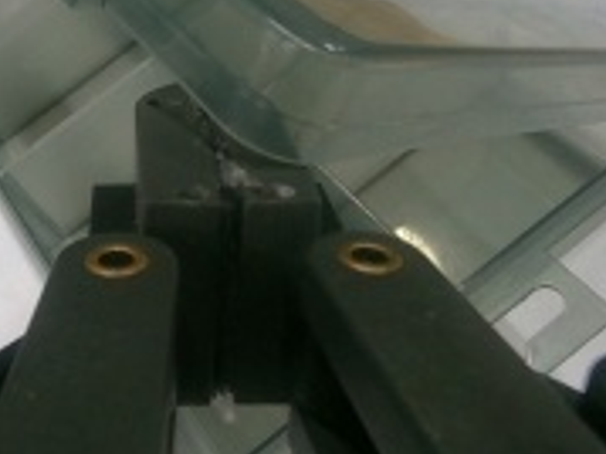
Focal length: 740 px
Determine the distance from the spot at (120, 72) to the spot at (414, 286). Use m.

0.194 metres.

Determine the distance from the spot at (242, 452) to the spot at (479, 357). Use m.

0.091 metres.

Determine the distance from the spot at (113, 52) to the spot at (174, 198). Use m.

0.181 metres.

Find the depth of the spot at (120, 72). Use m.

0.245 metres.

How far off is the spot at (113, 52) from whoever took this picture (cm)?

24.6 centimetres.

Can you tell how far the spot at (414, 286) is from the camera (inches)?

3.0 inches.

